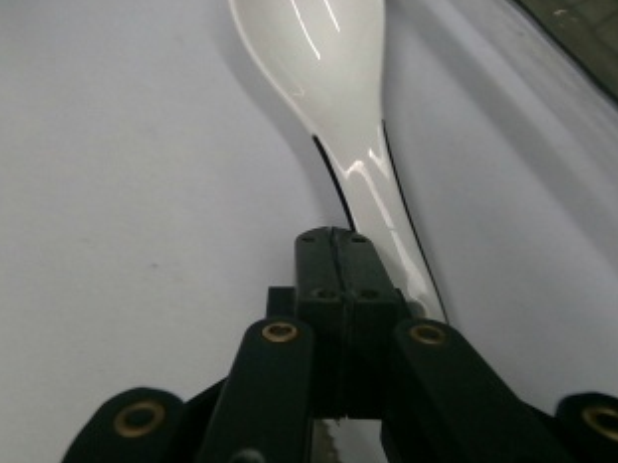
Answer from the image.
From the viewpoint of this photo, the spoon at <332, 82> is 10.5 centimeters away.
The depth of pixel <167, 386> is 10.8 centimeters.
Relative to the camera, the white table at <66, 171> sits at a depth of 12.5 centimeters.
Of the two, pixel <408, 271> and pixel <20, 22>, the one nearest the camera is pixel <408, 271>.
